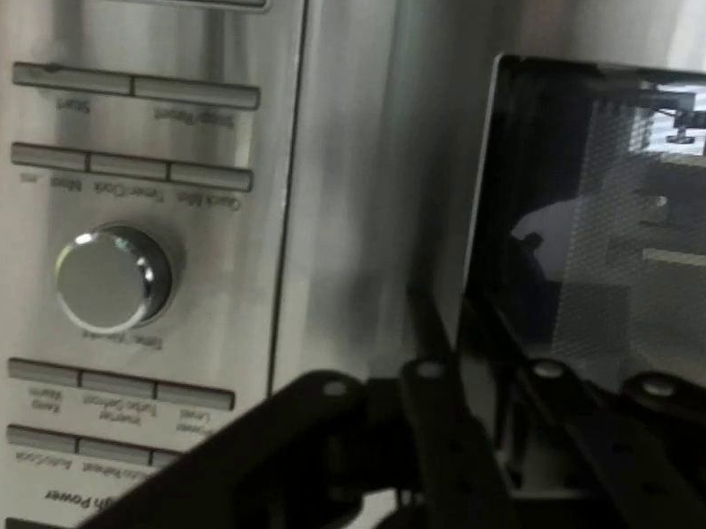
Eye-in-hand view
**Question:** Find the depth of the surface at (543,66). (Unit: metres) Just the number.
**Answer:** 0.17

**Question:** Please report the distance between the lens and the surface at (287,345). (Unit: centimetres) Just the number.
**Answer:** 19

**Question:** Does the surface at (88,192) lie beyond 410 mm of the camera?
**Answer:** no

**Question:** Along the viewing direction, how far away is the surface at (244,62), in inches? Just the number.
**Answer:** 7

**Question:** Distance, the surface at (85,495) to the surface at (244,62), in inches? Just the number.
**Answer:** 5

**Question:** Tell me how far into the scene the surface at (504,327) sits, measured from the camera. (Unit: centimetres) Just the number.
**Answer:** 15

